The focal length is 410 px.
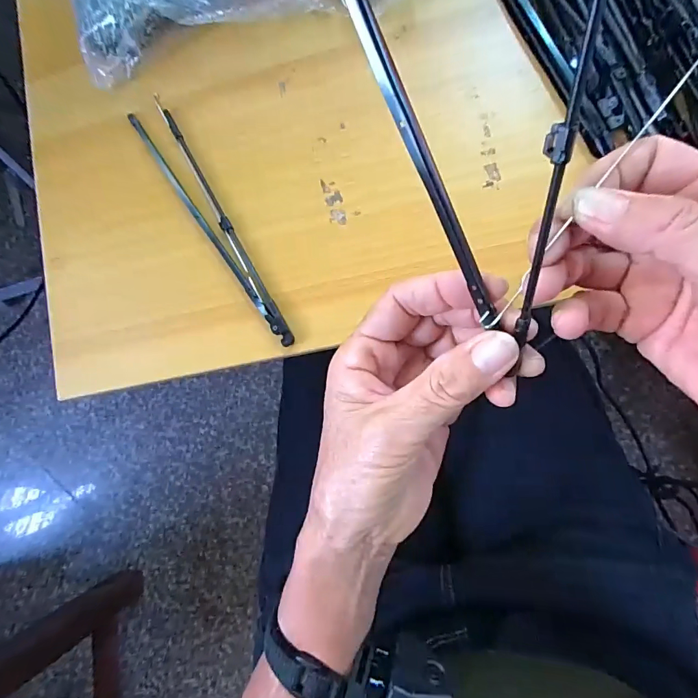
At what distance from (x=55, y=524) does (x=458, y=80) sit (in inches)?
41.77

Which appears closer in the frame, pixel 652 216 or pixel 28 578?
pixel 652 216

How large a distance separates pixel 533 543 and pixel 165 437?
2.345 feet

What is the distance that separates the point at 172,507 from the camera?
0.802m

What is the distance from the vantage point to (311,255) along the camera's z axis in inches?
9.51

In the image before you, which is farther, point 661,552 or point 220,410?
point 220,410

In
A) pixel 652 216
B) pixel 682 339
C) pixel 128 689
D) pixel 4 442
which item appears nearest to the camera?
pixel 652 216

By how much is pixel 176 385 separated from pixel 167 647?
1.612 ft

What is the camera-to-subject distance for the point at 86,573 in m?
0.831

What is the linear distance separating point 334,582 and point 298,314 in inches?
5.57

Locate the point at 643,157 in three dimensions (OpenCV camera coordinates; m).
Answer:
(0.110, -0.071, 0.152)

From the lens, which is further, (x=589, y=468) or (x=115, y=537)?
(x=115, y=537)

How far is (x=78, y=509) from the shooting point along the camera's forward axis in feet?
2.733

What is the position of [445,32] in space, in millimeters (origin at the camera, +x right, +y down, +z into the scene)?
(57, -187, 240)

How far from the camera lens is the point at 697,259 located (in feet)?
0.426

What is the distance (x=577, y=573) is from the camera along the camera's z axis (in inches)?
12.01

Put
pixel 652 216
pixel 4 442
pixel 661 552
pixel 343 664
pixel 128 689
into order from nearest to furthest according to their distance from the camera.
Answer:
pixel 652 216, pixel 343 664, pixel 661 552, pixel 128 689, pixel 4 442

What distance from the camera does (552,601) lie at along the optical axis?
301 millimetres

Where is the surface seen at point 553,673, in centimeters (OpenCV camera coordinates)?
(12.7, 20.3, 25.4)

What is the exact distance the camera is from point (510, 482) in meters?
0.343

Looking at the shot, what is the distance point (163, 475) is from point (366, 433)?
77.2 centimetres

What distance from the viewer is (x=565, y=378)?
346 mm

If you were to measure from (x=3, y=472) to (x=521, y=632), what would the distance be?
100.9 centimetres
